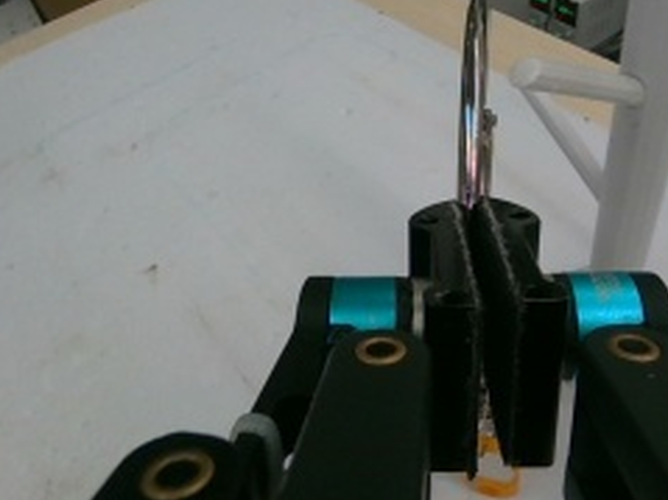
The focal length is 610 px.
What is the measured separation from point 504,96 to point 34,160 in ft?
1.021

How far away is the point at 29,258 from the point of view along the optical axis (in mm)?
363

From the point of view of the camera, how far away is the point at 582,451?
0.241ft

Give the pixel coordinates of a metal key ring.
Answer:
(473,79)

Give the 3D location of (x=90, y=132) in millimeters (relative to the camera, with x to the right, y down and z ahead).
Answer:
(-164, -81, 432)

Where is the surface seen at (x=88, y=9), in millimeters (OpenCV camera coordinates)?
(-225, -223, 582)

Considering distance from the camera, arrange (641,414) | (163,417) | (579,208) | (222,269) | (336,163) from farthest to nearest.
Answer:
1. (336,163)
2. (222,269)
3. (579,208)
4. (163,417)
5. (641,414)

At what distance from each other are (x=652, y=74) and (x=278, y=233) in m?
0.225

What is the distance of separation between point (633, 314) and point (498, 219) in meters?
0.032

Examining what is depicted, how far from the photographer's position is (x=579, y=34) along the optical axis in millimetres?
1403

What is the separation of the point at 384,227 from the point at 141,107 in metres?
0.219

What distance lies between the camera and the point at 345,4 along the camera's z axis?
0.479m

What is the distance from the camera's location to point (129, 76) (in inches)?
18.49

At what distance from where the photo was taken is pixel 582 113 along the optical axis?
0.335 meters

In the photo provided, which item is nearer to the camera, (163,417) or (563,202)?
(163,417)

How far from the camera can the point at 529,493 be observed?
224 millimetres

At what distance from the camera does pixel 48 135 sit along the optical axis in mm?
440

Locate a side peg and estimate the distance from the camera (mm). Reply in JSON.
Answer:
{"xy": [577, 82], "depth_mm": 131}

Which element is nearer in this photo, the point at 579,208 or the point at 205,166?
the point at 579,208
